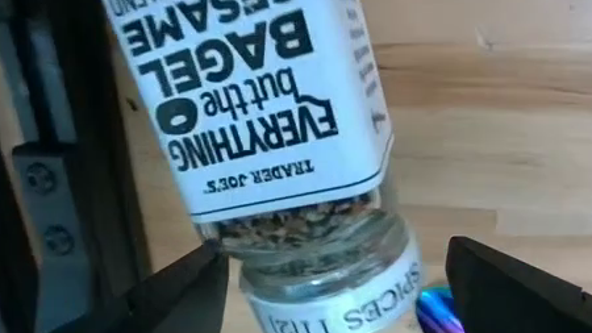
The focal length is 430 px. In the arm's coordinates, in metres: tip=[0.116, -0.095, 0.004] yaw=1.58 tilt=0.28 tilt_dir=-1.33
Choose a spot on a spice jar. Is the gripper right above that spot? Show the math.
Spice jar: at (236, 12)
Where the gripper would land: (338, 254)
Gap right in the picture: about -0.015 m
Gap up in the picture: about 0.058 m
Picture right, in the arm's axes = (cos(yaw), sin(yaw)) = (cos(1.58), sin(1.58)) = (-0.009, 1.000)
Picture up, in the arm's axes = (-sin(yaw), cos(yaw)) = (-1.000, -0.009)
Move = gap right * picture right + gap up * picture up = -0.015 * (-0.009, 1.000) + 0.058 * (-1.000, -0.009) = (-0.058, -0.016) m
New position = tip + move = (0.116, -0.095) + (-0.058, -0.016) = (0.058, -0.111) m
Distance to move = sqrt((-0.058)^2 + (-0.016)^2) = 0.060 m
Lined up (within 0.02 m)? 0.060 >= 0.02, so no
